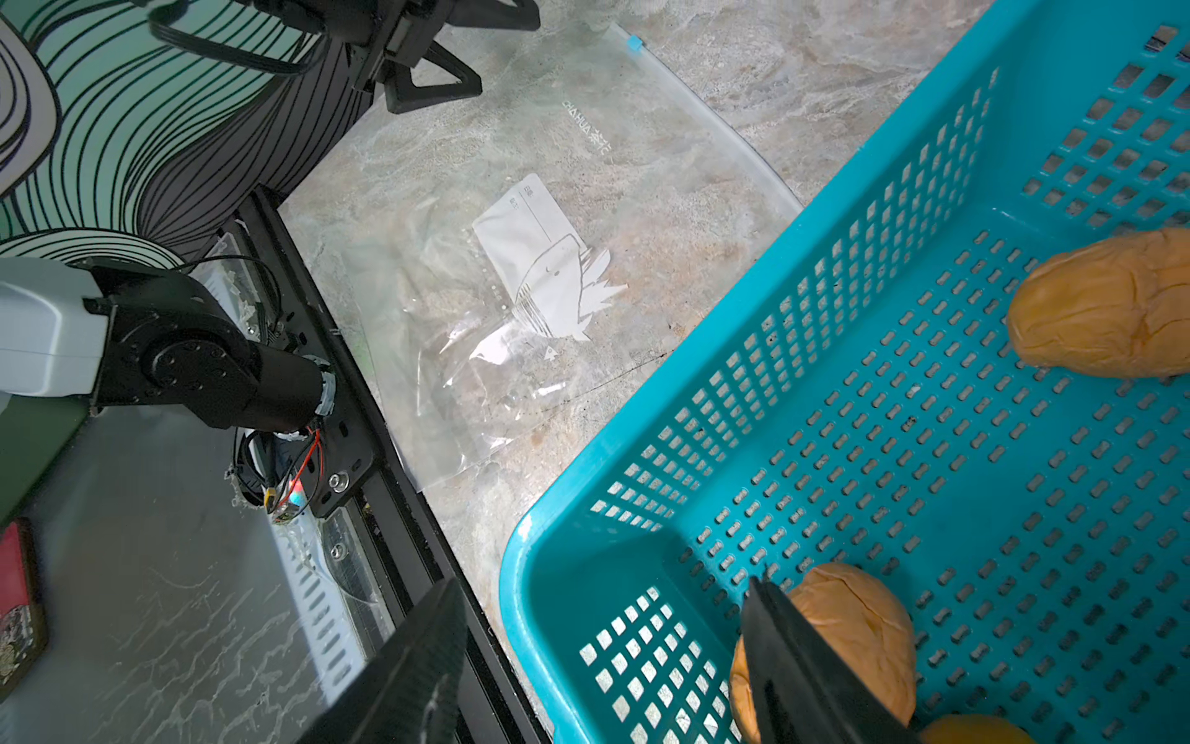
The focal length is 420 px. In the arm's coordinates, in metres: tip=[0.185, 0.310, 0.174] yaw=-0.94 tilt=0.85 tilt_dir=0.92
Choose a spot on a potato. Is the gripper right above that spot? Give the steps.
Potato: pixel (1101, 305)
Going straight down, the gripper lands at: (695, 558)
Gap right in the image ≈ 0.184 m
Gap up in the image ≈ 0.101 m
Image right, in the arm's axes = (cos(yaw), sin(yaw)) = (cos(-0.94), sin(-0.94)) = (0.590, -0.808)
Image up, in the arm's axes = (-sin(yaw), cos(yaw)) = (0.808, 0.590)
Move = gap right × image right + gap up × image up = 0.184 × (0.590, -0.808) + 0.101 × (0.808, 0.590) = (0.190, -0.089) m
New position = tip + move = (0.185, 0.310) + (0.190, -0.089) = (0.375, 0.221) m
Length of the move = √(0.190² + (-0.089)²) = 0.210 m
Lined up (within 0.02 m)? 0.210 ≥ 0.02, so no
